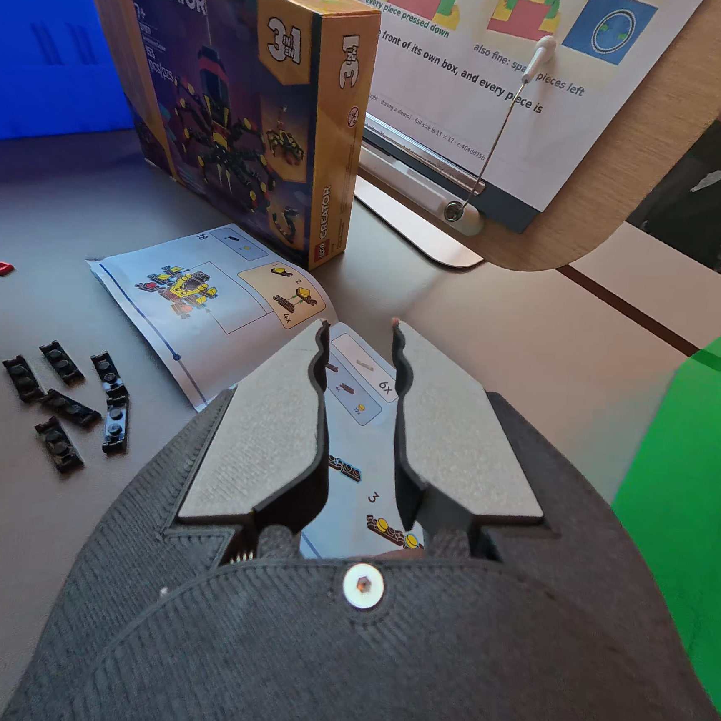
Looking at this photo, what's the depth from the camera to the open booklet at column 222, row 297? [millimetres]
That's 199 mm.
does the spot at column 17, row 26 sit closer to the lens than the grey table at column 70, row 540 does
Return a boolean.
false
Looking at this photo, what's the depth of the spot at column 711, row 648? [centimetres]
Estimated at 8.0 cm.
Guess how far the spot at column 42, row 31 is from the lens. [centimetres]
It's roughly 24.2 cm from the lens.
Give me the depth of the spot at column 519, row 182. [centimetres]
The camera is 19.3 cm from the spot at column 519, row 182.
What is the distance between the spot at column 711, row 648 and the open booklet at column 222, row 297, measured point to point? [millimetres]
About 229 mm, straight-line.
